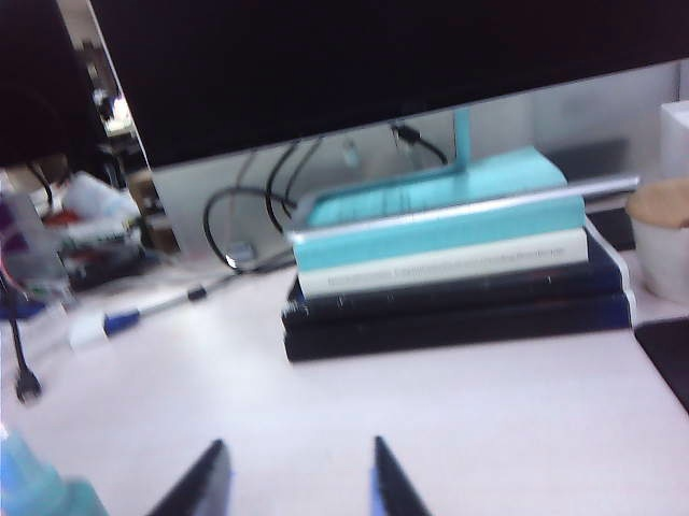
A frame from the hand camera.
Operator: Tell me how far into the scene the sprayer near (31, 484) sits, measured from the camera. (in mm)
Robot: About 235 mm.
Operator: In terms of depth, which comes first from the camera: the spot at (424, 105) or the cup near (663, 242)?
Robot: The cup near (663, 242) is in front.
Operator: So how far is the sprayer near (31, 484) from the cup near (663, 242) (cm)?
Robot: I'd say 44.1 cm.
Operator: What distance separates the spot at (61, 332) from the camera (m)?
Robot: 0.630 m, roughly.
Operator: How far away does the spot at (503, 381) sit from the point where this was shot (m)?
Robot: It's 0.368 m away.
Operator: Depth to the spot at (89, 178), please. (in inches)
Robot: Close to 33.0 in.
